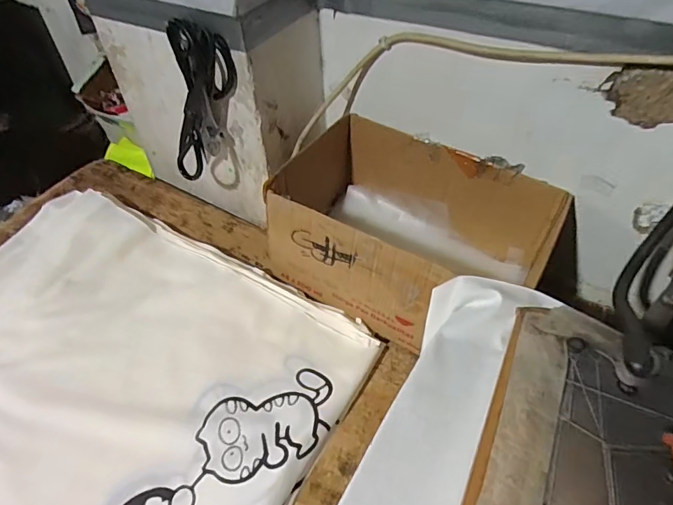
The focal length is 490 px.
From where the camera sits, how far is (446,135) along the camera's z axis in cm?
74.3

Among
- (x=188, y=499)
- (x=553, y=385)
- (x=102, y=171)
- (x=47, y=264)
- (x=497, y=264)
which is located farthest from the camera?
(x=102, y=171)

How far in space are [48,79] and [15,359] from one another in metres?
0.781

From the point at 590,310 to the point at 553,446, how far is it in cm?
43.5

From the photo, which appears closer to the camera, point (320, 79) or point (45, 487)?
point (45, 487)

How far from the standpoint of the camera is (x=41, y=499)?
58.0 centimetres

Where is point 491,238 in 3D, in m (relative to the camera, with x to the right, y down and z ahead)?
(0.255, -0.024, 0.808)

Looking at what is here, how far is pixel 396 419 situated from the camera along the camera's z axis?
479mm

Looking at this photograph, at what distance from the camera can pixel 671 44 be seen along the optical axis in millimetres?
518

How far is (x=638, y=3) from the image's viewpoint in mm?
517

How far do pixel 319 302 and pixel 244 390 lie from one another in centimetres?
17.3

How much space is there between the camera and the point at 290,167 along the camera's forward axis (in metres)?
0.720

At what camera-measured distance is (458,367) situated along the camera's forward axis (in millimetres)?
518

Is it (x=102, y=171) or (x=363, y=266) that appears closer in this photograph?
(x=363, y=266)

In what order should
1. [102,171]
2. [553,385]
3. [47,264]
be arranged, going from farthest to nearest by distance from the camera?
[102,171]
[47,264]
[553,385]

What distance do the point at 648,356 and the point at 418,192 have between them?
46.4cm

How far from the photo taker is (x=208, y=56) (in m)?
0.643

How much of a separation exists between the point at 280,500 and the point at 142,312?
333 mm

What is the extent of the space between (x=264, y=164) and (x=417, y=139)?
0.242m

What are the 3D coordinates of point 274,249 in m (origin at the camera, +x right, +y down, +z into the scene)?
(-0.093, -0.005, 0.739)

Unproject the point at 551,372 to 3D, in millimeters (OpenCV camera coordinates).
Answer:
(197, 110, 448)

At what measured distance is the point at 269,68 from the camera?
0.678m

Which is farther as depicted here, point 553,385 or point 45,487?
point 45,487
